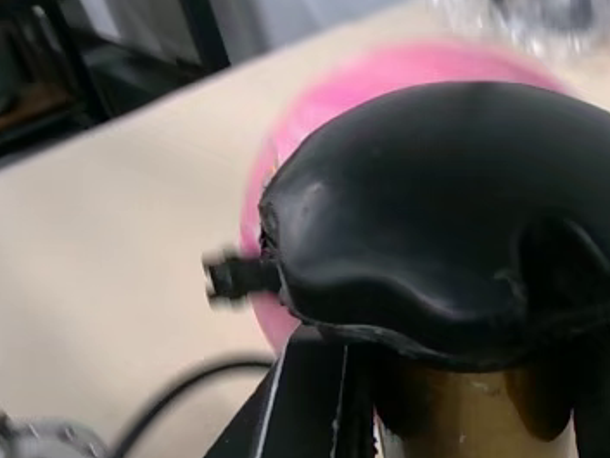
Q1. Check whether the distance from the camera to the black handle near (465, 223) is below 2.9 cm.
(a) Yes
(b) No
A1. (b)

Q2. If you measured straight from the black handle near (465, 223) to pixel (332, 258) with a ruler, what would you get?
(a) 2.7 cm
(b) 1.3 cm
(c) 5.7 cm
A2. (b)

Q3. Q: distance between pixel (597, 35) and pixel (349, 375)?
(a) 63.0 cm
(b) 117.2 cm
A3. (a)

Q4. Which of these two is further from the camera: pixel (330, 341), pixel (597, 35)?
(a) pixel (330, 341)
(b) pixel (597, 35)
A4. (b)

